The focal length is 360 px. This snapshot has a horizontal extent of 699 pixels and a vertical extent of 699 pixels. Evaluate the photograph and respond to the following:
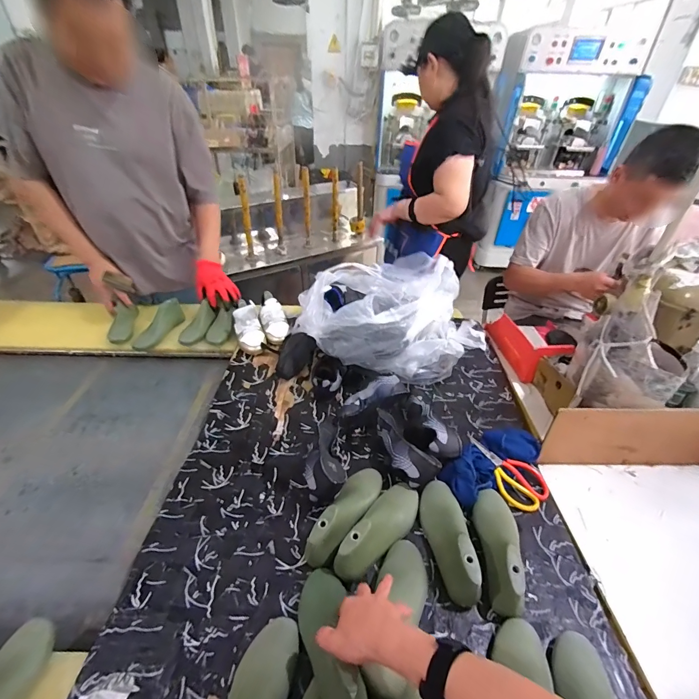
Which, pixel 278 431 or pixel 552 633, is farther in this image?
pixel 278 431

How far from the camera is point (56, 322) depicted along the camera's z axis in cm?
113.4

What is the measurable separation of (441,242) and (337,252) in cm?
74.4

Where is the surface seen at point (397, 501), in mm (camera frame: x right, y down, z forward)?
(88, 285, 660)

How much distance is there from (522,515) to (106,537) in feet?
2.683

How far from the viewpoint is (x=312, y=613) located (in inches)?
20.75

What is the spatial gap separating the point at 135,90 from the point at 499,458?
1.278 meters

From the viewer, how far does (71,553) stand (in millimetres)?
679

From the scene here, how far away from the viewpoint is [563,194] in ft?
4.035

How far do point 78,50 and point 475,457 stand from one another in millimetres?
1304

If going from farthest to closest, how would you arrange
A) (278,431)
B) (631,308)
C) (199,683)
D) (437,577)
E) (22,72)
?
(22,72), (278,431), (631,308), (437,577), (199,683)

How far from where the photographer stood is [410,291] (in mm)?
920

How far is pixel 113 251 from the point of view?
116.6 cm

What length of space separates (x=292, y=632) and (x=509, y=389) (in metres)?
0.749

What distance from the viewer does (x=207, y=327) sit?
3.754 feet

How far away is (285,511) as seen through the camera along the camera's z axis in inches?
27.24

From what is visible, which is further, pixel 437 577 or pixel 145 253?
pixel 145 253

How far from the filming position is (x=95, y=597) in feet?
2.043

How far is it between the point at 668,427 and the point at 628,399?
0.316 feet

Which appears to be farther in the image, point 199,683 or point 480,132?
point 480,132

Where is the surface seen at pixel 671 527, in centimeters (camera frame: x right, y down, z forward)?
(64.8, 36.1, 71.6)

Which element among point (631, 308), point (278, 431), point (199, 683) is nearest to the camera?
point (199, 683)

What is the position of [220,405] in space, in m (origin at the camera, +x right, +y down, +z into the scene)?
(-0.325, 0.143, 0.903)
